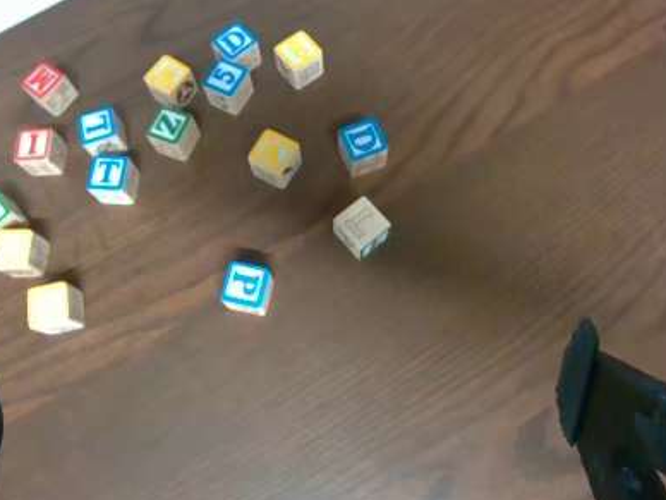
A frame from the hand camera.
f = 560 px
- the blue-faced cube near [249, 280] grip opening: 34 millimeters
